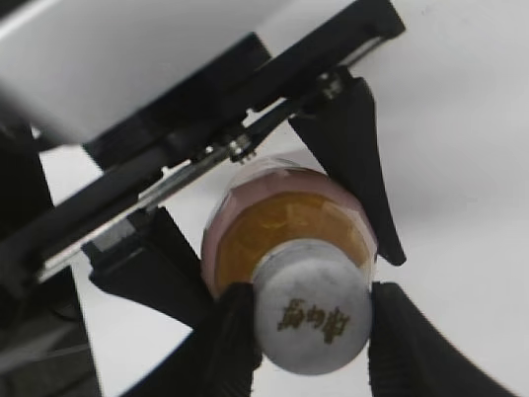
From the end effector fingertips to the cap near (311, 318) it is 0.6 cm.
